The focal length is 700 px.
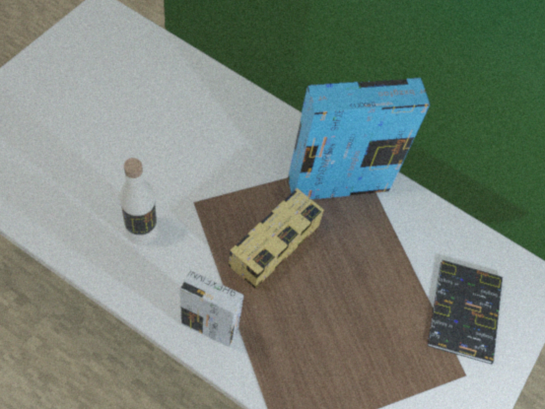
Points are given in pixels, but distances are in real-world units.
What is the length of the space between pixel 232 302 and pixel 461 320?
467 millimetres

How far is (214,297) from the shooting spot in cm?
113.0

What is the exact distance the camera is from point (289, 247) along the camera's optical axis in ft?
4.345

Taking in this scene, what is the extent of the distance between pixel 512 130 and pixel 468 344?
1.713 ft

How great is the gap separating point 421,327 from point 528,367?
212mm

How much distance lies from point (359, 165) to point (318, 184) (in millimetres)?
92

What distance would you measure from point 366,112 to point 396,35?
43.0 cm

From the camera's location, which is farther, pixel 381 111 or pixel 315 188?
pixel 315 188

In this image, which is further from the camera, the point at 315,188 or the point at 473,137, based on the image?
the point at 473,137

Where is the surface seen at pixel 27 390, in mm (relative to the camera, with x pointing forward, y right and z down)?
(1893, -655, 498)

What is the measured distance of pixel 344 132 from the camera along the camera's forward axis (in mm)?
1241

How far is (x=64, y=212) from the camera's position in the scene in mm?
1368

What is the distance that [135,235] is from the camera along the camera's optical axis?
1315 millimetres

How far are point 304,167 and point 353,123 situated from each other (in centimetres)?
14.5

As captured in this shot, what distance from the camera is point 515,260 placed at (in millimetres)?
1411

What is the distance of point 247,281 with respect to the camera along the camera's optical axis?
4.339 ft

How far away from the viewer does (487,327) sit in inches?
51.79

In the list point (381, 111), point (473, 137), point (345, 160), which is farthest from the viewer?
point (473, 137)

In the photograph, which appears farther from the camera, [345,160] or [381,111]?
[345,160]

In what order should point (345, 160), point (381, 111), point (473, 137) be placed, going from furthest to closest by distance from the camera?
point (473, 137) → point (345, 160) → point (381, 111)

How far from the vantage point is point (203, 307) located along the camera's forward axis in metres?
1.158

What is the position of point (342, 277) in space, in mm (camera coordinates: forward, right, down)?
(1352, 135, 141)

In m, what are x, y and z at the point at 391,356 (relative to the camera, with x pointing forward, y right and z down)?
(1.282, 0.219, 0.278)
